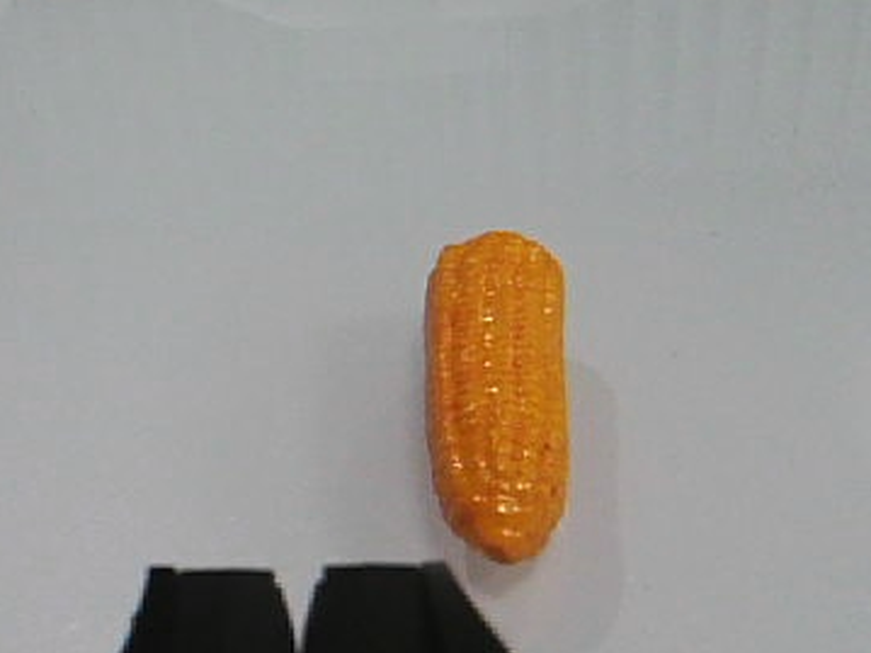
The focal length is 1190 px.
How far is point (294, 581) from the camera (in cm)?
33.8
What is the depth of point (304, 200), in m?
0.536
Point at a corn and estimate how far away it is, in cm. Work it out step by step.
Location: (501, 394)
Edge pixels: (425, 398), (568, 398)
Size in the image = 568 - 425 = 143 px
True size ≈ 4.1 cm
Depth = focal length * true size / size in the image = 1190 * 4.1 / 143 = 34.1 cm
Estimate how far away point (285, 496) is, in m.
0.369
